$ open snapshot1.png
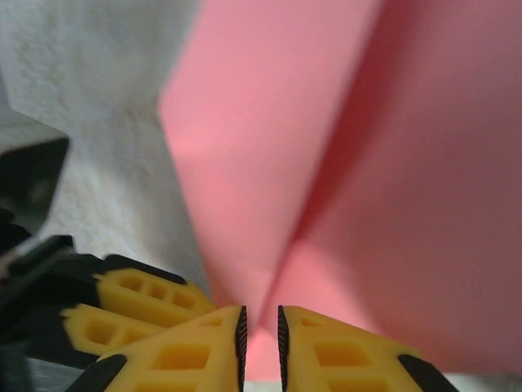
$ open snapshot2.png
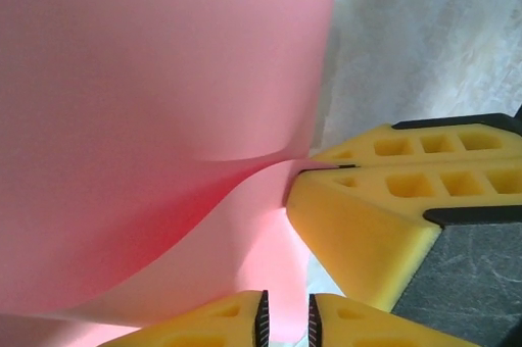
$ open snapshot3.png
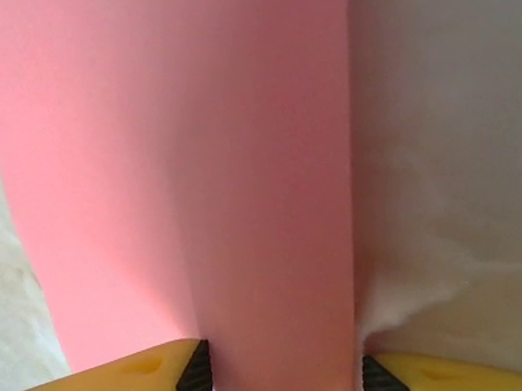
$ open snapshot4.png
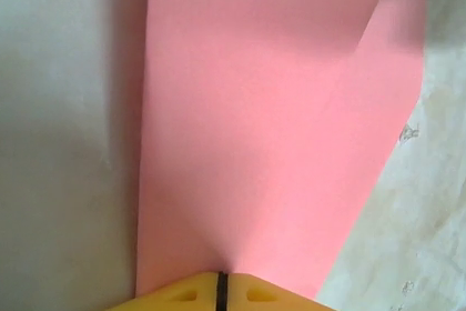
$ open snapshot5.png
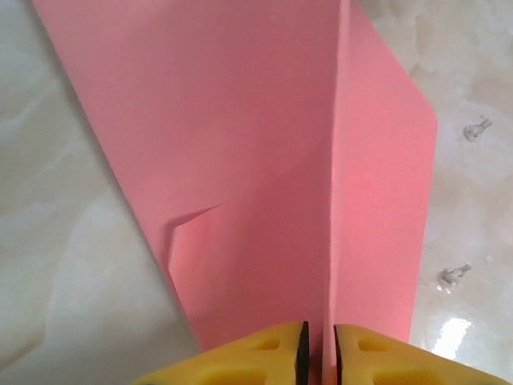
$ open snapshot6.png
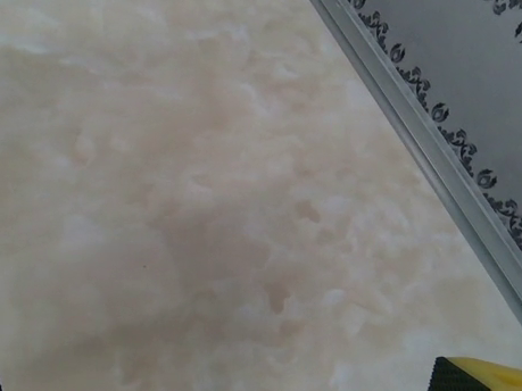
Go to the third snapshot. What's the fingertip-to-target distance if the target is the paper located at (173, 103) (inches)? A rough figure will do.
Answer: 2
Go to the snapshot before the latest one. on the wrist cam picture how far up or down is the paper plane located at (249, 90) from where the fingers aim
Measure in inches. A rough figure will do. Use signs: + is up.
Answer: 2
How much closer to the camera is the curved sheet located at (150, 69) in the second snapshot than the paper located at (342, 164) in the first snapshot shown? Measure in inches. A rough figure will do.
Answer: 1
